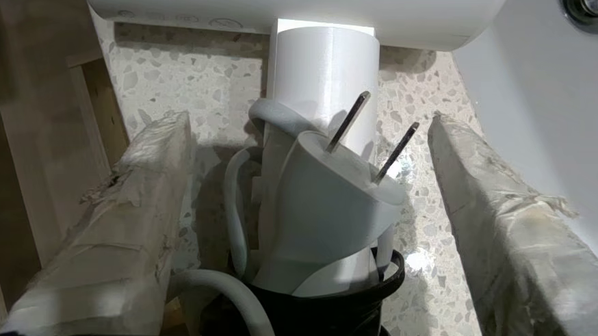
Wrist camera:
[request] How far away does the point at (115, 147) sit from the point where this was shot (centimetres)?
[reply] 70.6cm from the camera.
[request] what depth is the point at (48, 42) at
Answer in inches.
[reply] Looks like 27.7in.
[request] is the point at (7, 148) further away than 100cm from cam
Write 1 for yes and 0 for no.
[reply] 0
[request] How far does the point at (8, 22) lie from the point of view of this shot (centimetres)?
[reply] It's roughly 69.8cm from the lens.
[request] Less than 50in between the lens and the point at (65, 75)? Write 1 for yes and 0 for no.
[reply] 1
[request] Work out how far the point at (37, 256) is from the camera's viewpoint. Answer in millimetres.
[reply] Around 660mm.
